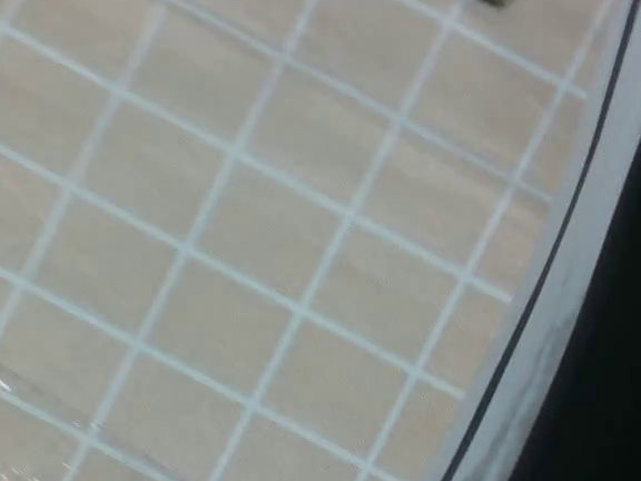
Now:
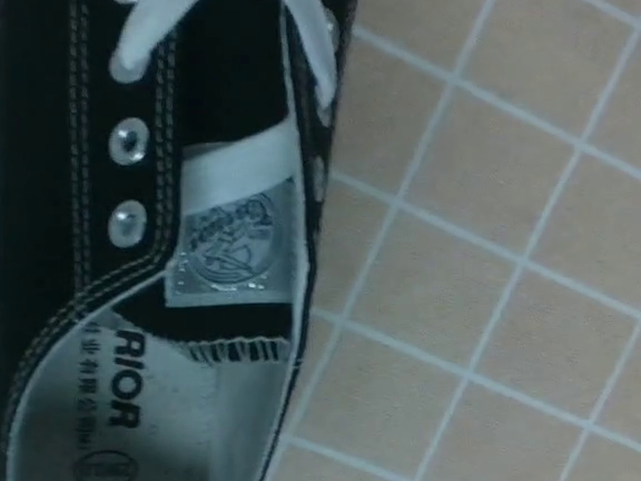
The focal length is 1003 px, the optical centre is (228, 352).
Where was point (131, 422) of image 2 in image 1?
out of view
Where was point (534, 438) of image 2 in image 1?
out of view
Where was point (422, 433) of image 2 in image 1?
out of view
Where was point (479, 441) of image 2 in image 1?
out of view
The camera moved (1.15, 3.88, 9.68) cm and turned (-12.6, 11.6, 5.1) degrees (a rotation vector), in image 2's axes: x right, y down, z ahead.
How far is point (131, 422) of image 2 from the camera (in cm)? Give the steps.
In image 1: out of view, so can't triangulate
Depth ≈ 28.0 cm
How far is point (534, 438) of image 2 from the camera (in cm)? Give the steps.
In image 1: out of view, so can't triangulate
Depth ≈ 32.8 cm
